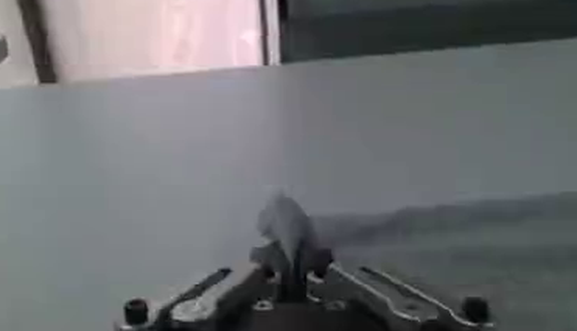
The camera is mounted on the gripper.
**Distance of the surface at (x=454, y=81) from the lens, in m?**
0.406 m.

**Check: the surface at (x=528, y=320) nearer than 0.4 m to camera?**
Yep.

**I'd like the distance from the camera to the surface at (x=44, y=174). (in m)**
0.311 m.

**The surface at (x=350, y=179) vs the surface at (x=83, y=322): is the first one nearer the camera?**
Nope.

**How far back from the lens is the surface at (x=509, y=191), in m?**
0.276 m.

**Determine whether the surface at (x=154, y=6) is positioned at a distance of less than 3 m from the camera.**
Yep.

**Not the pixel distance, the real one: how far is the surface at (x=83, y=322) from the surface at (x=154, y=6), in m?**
1.453 m.

